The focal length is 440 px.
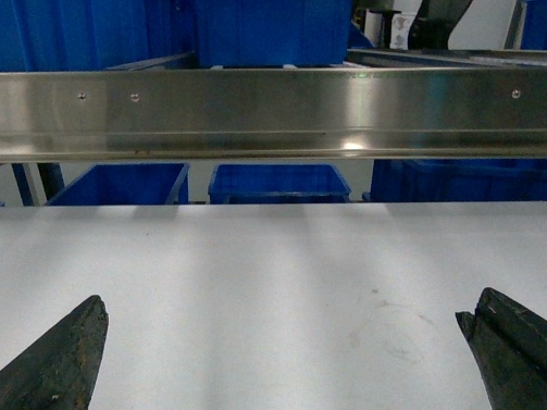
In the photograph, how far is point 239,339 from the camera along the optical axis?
14.68 inches

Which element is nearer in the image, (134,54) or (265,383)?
(265,383)

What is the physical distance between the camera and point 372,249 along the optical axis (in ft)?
1.630

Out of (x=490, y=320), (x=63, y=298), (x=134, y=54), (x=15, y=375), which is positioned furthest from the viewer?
(x=134, y=54)

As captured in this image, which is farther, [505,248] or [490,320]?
[505,248]

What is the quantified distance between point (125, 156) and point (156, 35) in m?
0.475

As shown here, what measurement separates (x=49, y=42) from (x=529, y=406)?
1.682ft

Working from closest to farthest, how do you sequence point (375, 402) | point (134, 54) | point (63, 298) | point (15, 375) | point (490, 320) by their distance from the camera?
point (15, 375) < point (490, 320) < point (375, 402) < point (63, 298) < point (134, 54)

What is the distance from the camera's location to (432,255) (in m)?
0.489

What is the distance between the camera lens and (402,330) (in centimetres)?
38.8

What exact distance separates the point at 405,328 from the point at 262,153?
0.242 meters

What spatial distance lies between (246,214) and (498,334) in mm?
470

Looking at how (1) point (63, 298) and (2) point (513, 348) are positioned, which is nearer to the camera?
(2) point (513, 348)

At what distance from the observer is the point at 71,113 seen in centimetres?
46.6

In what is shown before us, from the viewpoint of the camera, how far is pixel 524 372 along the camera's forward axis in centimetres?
8.7

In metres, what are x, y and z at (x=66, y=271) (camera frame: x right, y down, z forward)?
(-0.215, 0.070, 0.449)

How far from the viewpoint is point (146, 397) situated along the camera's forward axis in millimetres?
319

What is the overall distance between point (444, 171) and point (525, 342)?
80.1 cm

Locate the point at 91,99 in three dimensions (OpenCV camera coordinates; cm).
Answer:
(-19.2, -11.2, 46.1)

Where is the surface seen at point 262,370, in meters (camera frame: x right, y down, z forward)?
(-0.009, 0.131, 0.345)

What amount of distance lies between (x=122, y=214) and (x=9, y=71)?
0.200 m

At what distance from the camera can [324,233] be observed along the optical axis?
522 millimetres

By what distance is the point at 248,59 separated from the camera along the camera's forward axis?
94.1 centimetres
